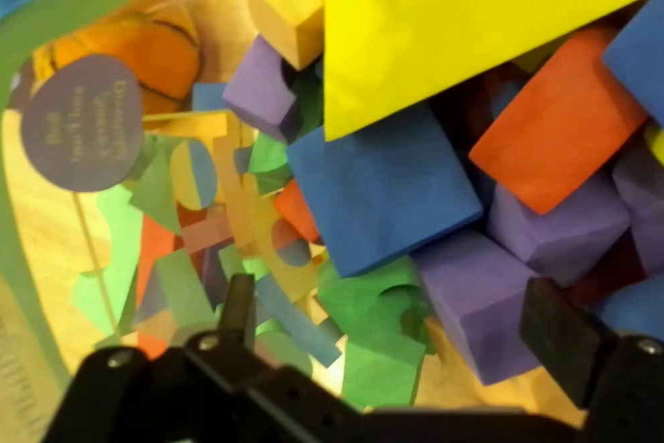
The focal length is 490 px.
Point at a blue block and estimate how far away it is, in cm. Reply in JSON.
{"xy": [390, 197], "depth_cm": 23.3}
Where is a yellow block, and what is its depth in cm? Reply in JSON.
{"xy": [408, 47], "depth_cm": 18.9}
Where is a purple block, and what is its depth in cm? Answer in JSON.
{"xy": [473, 275], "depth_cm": 21.5}
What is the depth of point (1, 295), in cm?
18.2
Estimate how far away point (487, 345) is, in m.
0.201
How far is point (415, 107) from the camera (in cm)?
23.0
